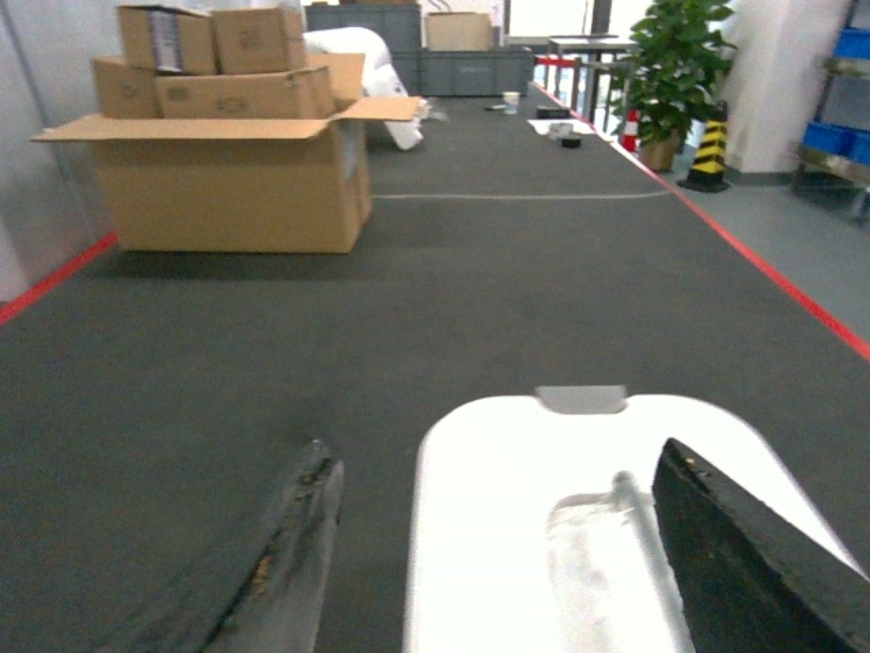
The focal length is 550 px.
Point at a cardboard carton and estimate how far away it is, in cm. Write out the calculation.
Position in the image: (258, 40)
Edge pixels: (217, 42), (302, 37)
Apparent size = √((302 - 217)² + (42 - 37)²) = 85 px
True size ≈ 14.4 cm
Distance = focal length · true size / apparent size = 550 · 14.4 / 85 = 93.2 cm
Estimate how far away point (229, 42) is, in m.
0.930
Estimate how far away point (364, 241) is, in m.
1.124
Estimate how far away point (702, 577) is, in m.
0.084
